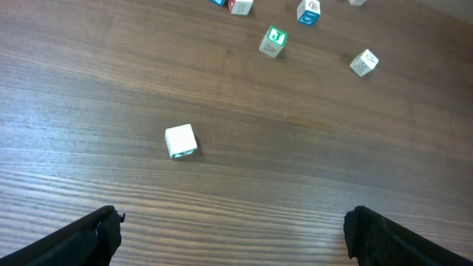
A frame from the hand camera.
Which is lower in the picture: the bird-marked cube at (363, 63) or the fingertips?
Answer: The fingertips are lower in the picture.
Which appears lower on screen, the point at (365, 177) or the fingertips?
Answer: The fingertips are lower in the picture.
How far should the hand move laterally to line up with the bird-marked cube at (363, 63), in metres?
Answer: Should be 0.223 m to the right.
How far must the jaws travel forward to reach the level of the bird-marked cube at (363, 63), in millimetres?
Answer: That'd be 363 mm.
